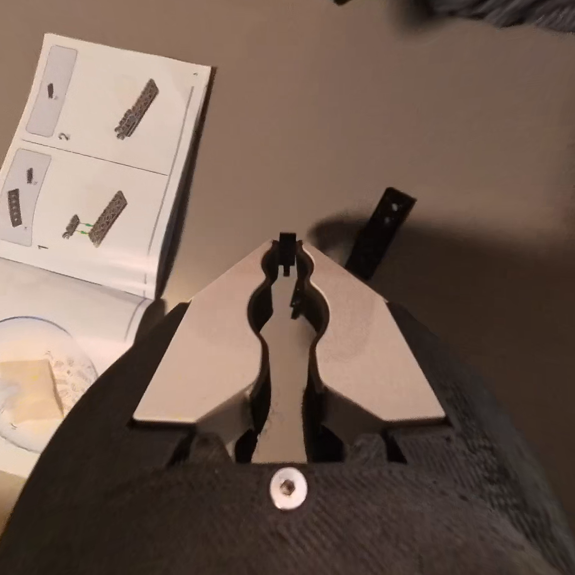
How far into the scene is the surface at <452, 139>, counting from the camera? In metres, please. 0.161 metres
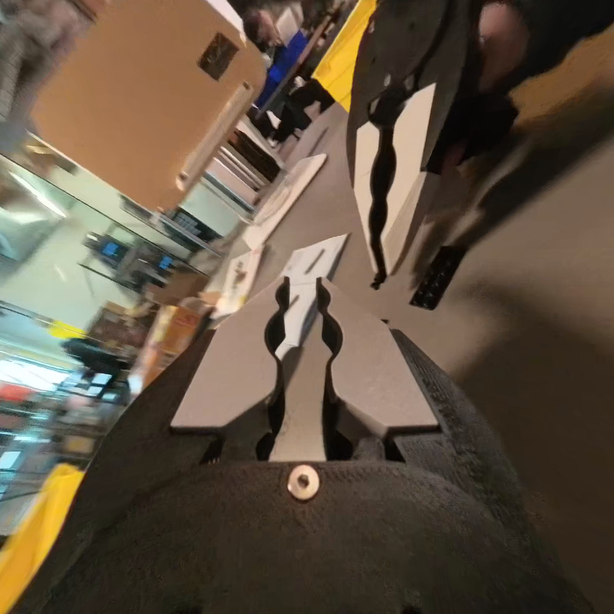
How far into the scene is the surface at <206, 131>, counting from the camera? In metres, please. 0.444 metres
